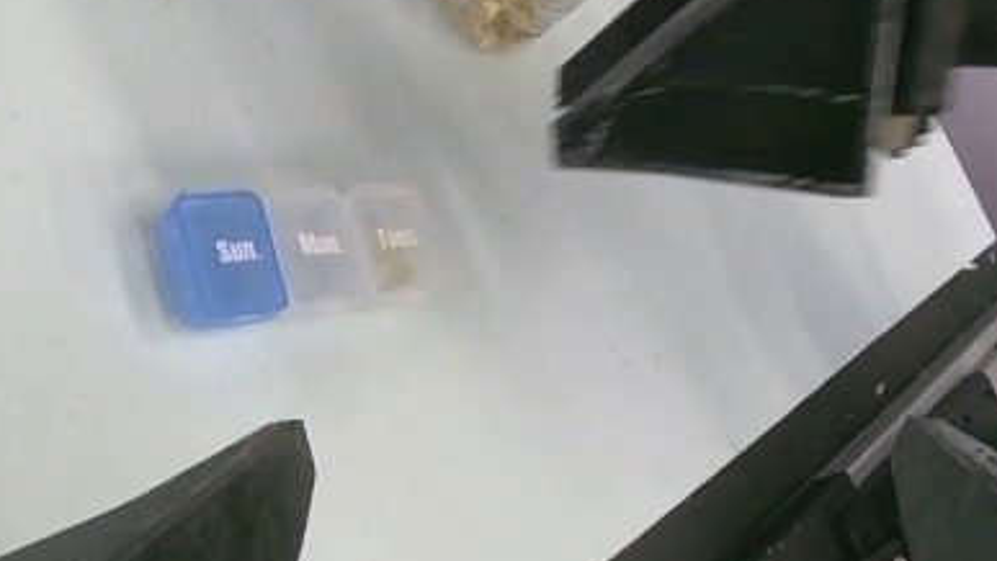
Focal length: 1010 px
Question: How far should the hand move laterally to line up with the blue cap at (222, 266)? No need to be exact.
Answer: left 0.11 meters

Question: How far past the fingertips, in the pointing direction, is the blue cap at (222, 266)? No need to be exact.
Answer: 0.11 meters

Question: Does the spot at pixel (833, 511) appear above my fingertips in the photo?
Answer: no

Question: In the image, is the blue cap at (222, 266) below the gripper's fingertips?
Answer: no

